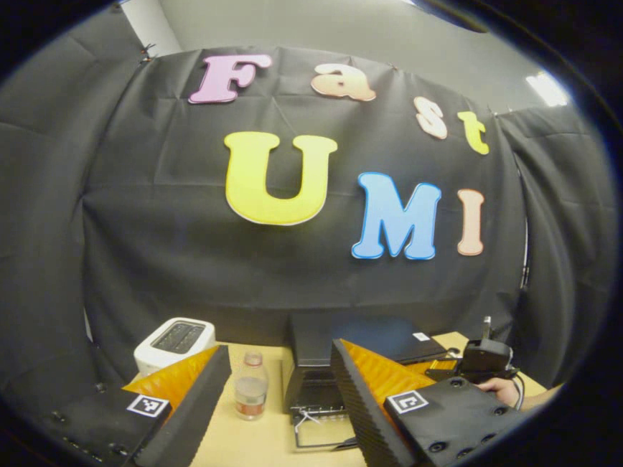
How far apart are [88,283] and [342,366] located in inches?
37.43

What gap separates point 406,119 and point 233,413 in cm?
117.0

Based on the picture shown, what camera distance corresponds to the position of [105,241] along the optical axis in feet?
1.79

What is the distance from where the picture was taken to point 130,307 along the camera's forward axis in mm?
585

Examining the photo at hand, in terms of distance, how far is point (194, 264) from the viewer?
2.038 ft

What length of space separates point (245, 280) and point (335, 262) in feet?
0.92

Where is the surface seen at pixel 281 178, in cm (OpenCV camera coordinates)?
(-8.6, -19.1, 67.4)

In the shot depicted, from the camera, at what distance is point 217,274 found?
2.090 ft

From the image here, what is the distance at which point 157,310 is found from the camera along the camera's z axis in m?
0.61

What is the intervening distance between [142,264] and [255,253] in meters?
0.39

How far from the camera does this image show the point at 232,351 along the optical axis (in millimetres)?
623

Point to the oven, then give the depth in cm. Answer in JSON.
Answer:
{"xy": [313, 342], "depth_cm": 41.9}

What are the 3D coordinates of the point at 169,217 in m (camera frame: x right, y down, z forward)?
(-0.421, -0.063, 0.593)

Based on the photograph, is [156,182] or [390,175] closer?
[156,182]

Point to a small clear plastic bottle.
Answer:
[250, 386]

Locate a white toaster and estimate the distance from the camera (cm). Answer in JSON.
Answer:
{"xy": [173, 341], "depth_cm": 37.8}

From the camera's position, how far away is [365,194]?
72.1 centimetres

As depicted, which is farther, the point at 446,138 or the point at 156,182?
the point at 446,138

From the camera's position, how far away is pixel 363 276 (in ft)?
2.38
